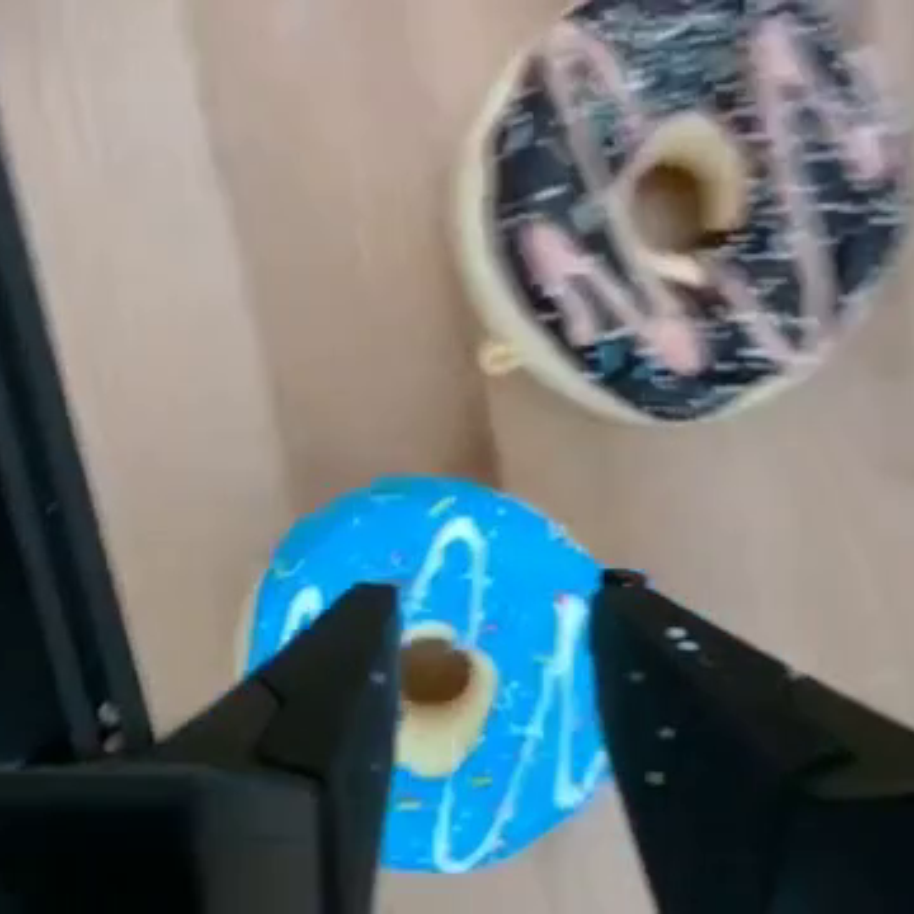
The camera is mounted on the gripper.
For the fingers to line up with the black frame rail at [19, 435], the hand should shift 3.9 inches to the left.
Along the tool axis, the black frame rail at [19, 435] sits beyond the tool tip by 3.0 inches.
